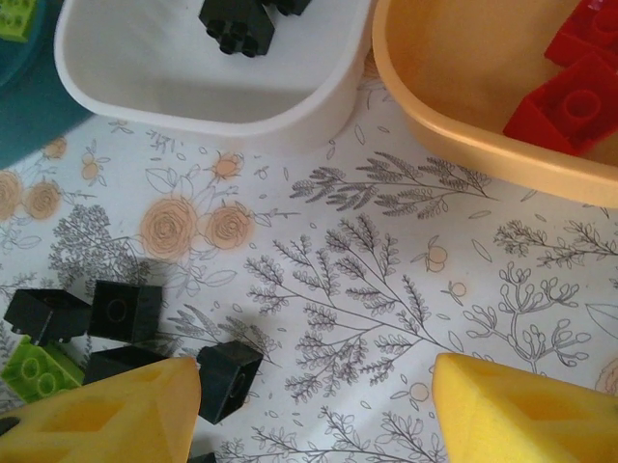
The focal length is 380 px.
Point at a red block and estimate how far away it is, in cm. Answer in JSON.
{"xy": [570, 113], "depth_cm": 15.4}
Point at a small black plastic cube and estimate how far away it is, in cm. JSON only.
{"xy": [230, 364], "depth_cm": 18.0}
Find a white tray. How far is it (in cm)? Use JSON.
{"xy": [138, 60], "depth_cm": 24.3}
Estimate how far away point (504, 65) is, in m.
0.199
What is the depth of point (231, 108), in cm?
23.7
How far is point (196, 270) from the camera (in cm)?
22.7
